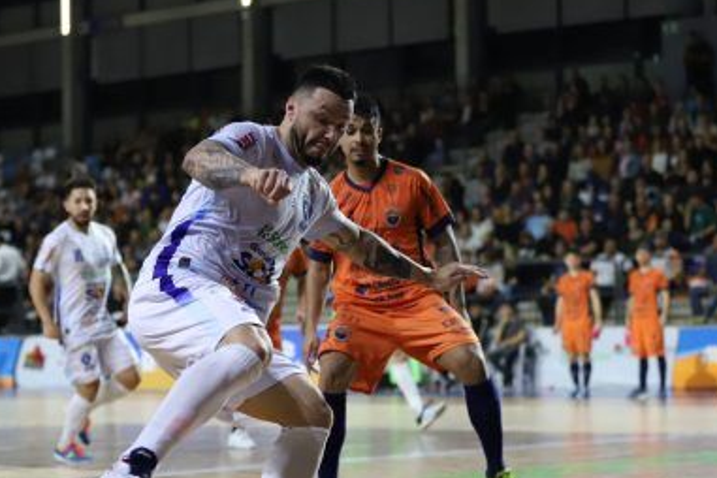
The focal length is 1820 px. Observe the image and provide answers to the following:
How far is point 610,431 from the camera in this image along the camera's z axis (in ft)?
60.4

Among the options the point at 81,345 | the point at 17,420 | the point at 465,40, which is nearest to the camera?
the point at 81,345

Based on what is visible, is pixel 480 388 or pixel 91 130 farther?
pixel 91 130

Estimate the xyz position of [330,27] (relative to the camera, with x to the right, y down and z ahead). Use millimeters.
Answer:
(-743, -5565, 48037)

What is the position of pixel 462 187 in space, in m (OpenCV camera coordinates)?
(2.00, -1.00, 35.29)

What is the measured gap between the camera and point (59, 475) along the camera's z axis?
1348cm

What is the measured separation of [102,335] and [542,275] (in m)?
16.5

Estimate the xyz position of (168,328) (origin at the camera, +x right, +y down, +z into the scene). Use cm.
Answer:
(-76, 36, 727)

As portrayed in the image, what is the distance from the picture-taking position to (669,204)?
100ft

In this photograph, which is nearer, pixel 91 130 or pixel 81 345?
pixel 81 345

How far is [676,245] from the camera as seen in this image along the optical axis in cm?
3003

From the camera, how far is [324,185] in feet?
25.9

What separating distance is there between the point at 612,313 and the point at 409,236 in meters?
19.7

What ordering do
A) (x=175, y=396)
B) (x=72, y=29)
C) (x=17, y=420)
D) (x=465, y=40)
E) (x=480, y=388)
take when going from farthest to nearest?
(x=72, y=29), (x=465, y=40), (x=17, y=420), (x=480, y=388), (x=175, y=396)

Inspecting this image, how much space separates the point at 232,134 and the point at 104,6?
46.6m

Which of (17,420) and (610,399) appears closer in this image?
(17,420)

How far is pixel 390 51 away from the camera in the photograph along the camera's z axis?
153 feet

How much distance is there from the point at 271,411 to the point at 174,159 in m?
38.2

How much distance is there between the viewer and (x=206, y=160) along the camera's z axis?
23.4 ft

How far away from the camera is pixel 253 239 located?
754 centimetres

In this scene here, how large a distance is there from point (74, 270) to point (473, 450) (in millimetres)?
3741

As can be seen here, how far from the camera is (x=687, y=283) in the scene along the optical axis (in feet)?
95.8

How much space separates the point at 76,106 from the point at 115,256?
37.7m
